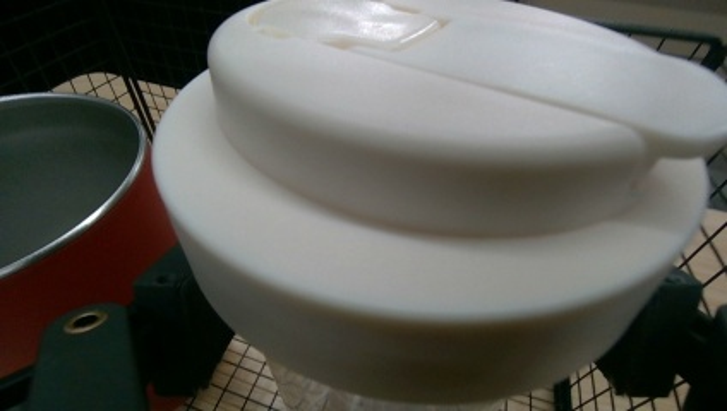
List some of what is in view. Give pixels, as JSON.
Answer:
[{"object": "lid", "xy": [446, 196]}]

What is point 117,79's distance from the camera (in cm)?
45.0

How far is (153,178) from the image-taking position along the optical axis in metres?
0.113

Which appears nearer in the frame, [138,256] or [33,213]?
[138,256]

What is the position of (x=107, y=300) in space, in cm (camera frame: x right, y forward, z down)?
(-7.2, 10.4, 2.7)

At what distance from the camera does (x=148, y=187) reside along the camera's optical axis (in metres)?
0.108

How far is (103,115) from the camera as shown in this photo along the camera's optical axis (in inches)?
5.15

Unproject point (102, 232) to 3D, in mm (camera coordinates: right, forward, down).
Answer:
(-66, 94, 7)

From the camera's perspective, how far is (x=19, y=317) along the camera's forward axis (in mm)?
88

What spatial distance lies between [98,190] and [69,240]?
8.1cm

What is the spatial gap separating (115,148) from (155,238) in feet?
0.162

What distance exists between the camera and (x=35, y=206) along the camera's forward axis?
146 mm

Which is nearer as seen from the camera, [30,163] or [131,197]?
[131,197]

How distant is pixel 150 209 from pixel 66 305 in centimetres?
3.2

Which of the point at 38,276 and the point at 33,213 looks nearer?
the point at 38,276

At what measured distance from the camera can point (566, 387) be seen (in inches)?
7.73

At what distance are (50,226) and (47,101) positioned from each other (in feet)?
0.168

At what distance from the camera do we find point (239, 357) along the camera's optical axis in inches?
8.23
